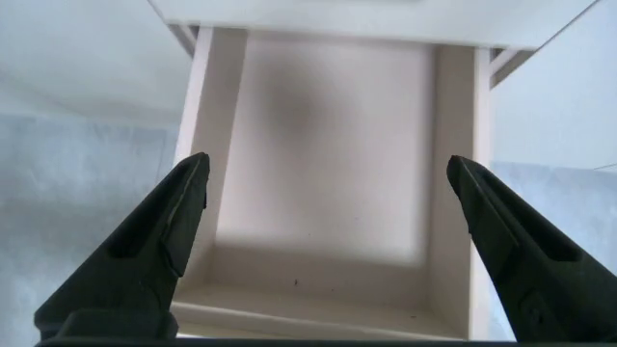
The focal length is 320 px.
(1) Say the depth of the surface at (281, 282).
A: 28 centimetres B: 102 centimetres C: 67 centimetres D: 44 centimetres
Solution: D
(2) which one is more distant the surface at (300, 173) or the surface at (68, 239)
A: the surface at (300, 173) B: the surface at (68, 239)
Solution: B
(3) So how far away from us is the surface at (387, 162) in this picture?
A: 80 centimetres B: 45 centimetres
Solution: B
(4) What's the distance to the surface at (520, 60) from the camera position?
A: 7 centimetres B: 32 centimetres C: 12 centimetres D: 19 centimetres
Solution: B
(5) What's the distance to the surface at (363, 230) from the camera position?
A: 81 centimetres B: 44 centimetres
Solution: B
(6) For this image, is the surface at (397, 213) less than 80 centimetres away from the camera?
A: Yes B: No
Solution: A
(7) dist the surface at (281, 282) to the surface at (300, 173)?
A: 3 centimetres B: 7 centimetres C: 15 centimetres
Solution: C
